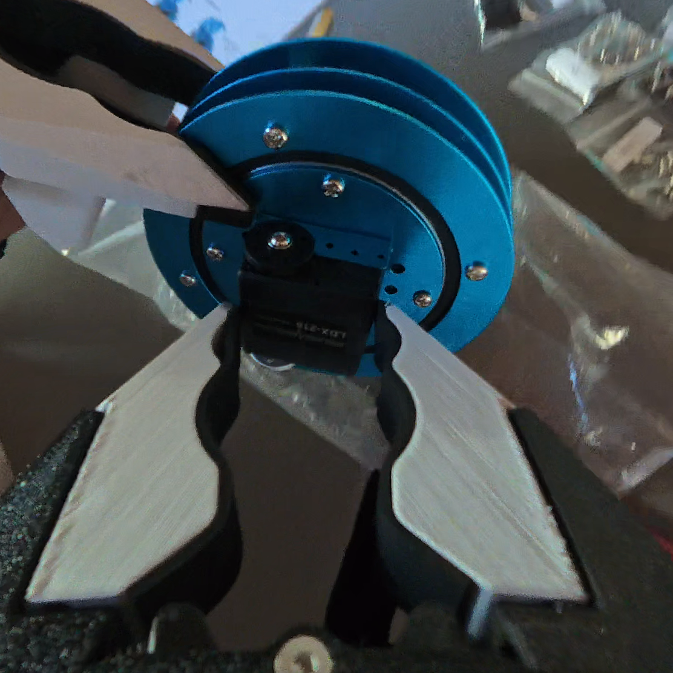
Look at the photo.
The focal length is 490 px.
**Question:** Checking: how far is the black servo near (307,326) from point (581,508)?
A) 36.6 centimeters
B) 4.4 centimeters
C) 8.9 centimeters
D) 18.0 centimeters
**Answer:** C)

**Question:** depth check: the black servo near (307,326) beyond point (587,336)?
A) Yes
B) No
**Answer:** B)

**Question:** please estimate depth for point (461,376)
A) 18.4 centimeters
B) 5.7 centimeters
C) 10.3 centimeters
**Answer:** C)

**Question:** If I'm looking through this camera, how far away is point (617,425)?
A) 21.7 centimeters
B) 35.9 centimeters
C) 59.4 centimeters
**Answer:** A)

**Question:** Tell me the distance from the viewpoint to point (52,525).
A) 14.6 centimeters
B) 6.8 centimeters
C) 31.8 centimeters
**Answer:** B)

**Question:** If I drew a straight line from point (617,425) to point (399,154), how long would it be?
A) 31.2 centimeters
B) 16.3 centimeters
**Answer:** B)

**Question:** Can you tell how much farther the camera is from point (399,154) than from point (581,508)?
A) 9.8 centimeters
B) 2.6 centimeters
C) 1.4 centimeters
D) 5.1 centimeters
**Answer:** D)

